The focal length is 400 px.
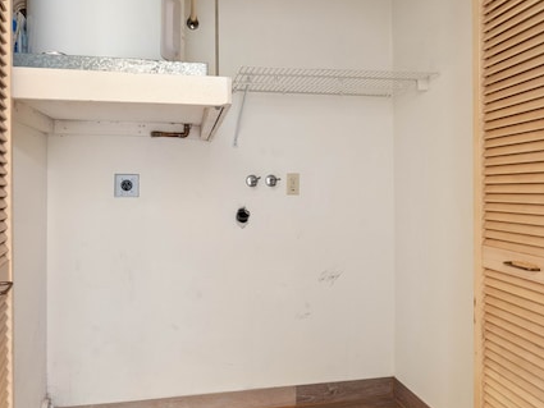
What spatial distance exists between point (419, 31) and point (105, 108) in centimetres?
151

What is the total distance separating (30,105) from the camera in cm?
139

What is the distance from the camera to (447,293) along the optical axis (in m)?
1.82

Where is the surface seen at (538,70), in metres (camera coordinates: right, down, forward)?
(0.73, -0.37, 1.15)

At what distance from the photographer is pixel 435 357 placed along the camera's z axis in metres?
1.90

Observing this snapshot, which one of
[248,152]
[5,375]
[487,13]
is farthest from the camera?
[248,152]

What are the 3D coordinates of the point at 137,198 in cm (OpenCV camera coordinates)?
(-65, -3, 189)

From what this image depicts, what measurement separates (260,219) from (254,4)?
1.09 m

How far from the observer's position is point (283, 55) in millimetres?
2063

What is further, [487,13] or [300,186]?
[300,186]

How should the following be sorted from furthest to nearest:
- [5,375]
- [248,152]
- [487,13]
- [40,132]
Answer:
[248,152] > [40,132] > [487,13] > [5,375]

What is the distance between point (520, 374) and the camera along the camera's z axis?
124 cm

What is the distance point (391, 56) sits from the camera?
220 cm

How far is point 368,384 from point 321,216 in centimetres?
92

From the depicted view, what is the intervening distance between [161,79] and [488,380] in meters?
1.41

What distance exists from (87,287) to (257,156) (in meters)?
1.04

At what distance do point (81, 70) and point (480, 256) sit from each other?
1387mm

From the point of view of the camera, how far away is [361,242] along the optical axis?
86.1 inches

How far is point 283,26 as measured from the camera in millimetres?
2054

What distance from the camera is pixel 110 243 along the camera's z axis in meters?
1.87

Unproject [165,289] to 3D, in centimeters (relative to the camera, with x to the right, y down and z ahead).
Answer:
(-53, 42, 194)

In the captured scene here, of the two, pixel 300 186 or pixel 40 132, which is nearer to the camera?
pixel 40 132

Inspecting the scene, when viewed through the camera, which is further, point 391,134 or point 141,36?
point 391,134
